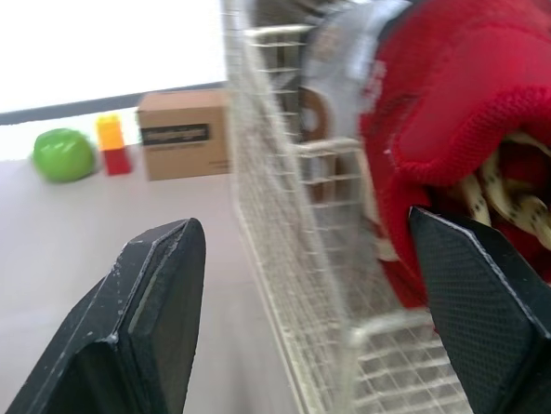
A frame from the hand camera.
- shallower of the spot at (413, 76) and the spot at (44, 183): the spot at (413, 76)
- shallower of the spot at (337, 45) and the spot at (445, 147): the spot at (445, 147)
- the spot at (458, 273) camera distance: 2.9 inches
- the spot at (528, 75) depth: 2.6 inches
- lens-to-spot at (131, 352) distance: 2.2 inches
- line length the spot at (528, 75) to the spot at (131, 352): 3.3 inches
